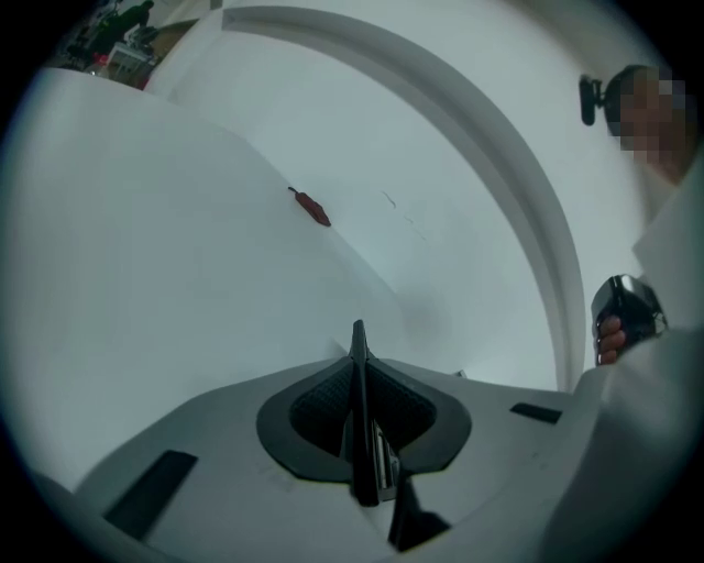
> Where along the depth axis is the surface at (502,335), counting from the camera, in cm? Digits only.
60.0
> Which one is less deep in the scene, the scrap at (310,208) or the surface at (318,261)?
surface at (318,261)
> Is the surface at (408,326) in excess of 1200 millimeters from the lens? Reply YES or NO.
NO
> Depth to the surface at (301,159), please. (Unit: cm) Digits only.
53.3
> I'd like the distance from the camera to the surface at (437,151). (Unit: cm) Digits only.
44.9
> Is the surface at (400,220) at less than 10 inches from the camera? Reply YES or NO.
NO
